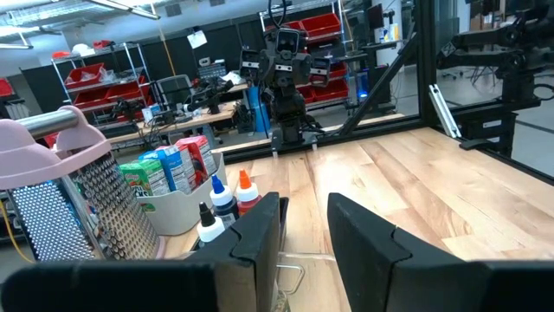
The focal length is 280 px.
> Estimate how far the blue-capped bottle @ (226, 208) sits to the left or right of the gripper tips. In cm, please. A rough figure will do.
About 8 cm to the left.
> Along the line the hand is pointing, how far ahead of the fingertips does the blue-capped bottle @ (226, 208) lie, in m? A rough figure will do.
Close to 0.23 m.
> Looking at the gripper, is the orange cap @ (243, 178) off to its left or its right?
From what I can see, left.
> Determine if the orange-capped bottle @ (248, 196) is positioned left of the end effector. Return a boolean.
True
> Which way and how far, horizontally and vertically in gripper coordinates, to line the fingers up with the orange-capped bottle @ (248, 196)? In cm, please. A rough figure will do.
It's 5 cm to the left and 11 cm down in the gripper's frame.
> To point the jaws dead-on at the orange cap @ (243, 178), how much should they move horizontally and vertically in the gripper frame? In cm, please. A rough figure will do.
To center the orange cap @ (243, 178) on the tool axis, the gripper moves 6 cm to the left and 9 cm down.
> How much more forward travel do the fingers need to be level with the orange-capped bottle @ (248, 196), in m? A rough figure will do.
About 0.23 m, forward only.
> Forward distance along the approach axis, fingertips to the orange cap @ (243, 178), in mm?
I'd say 237 mm.
